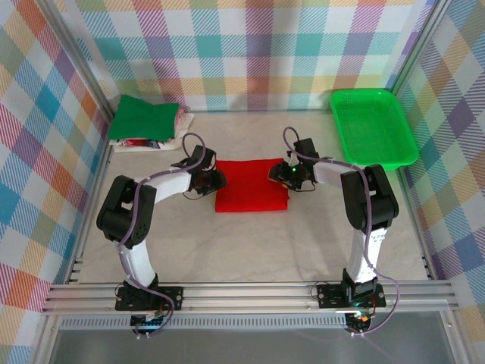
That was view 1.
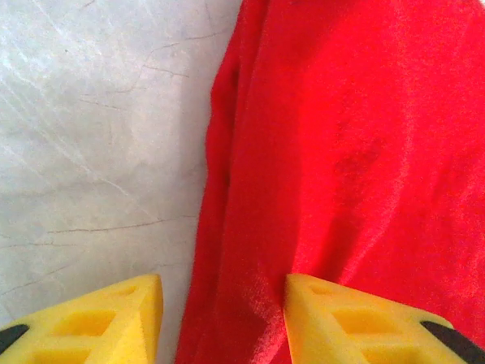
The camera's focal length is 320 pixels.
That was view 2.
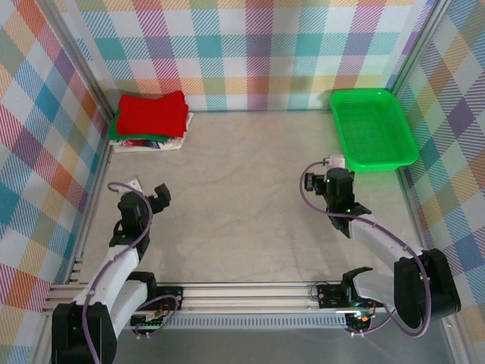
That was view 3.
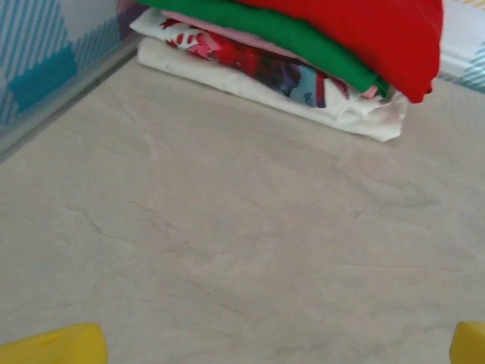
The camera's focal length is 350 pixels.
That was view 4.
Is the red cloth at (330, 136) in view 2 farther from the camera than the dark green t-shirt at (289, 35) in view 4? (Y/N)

N

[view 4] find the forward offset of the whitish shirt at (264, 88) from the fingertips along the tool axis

0.281 m

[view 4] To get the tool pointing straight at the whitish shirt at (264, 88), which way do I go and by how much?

0.011 m left, 0.034 m up

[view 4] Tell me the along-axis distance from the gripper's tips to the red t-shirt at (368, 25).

0.261 m

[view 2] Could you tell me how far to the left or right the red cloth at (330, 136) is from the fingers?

0.038 m right

